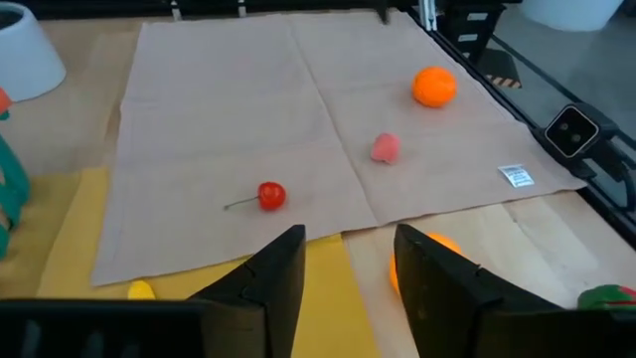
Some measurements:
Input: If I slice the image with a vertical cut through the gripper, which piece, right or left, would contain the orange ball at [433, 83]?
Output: Right.
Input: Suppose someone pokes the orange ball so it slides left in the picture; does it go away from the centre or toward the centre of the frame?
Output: Toward the centre.
